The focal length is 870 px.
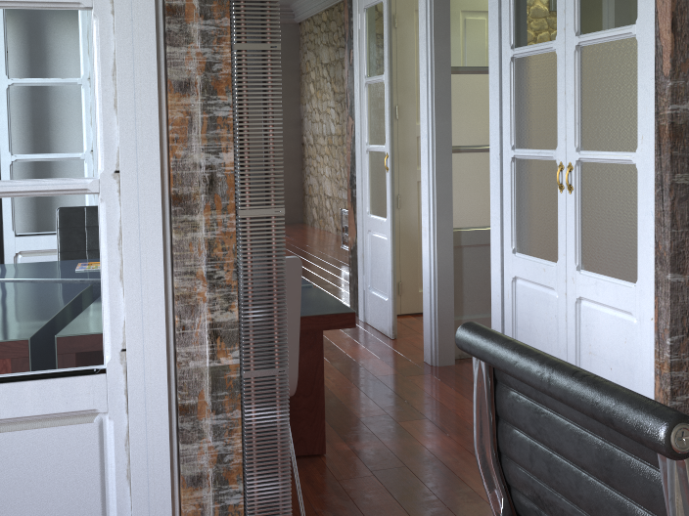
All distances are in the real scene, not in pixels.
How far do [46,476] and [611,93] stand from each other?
220cm

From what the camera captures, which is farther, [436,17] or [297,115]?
[297,115]

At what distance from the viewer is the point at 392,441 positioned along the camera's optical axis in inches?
144

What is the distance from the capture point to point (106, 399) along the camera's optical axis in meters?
2.09

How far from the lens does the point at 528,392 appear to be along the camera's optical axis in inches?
42.3

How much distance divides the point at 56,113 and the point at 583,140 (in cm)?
201

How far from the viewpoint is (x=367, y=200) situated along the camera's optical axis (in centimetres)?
564

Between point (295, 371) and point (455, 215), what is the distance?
7.62 feet

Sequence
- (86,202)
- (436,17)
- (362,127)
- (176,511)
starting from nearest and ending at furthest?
(86,202), (176,511), (436,17), (362,127)

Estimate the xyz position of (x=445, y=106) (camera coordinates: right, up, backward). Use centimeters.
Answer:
(54, 81, -456)

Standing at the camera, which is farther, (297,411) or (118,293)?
(297,411)

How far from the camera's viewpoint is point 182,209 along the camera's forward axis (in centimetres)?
205

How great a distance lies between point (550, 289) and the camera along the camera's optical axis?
3557 mm

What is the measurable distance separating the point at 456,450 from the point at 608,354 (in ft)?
2.43

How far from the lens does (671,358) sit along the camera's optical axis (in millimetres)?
2418

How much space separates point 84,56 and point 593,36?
1.90m

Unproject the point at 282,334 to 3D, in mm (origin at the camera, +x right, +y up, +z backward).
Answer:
(-153, -187, -2146)

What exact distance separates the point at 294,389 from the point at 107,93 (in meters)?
1.13

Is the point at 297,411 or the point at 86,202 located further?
the point at 297,411

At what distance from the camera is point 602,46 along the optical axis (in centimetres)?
307

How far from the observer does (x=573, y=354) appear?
3.40m

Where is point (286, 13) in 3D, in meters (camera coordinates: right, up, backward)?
(-0.80, 3.35, -11.61)

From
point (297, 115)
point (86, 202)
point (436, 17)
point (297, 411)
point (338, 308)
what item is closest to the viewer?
point (86, 202)
